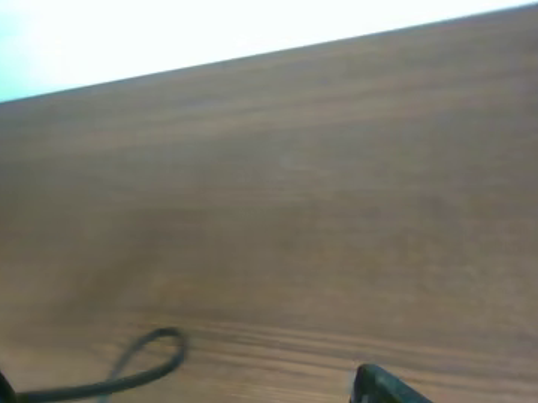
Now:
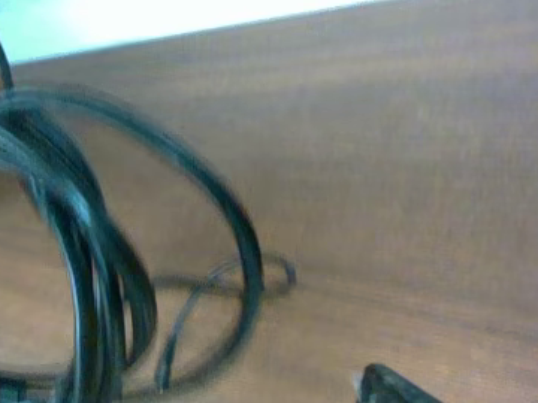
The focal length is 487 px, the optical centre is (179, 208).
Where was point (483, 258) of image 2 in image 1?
[344, 289]
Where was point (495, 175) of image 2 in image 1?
[348, 213]
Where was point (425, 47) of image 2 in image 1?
[284, 100]
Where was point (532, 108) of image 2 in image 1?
[372, 152]
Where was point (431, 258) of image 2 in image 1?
[301, 293]
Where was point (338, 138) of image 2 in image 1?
[215, 186]
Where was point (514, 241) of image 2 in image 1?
[368, 270]
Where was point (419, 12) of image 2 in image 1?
[277, 69]
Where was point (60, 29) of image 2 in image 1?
out of view
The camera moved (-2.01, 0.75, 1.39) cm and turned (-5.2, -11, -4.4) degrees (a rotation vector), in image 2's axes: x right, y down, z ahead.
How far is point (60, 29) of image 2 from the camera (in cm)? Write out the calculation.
In image 1: out of view, so can't triangulate
Depth ≈ 89.0 cm
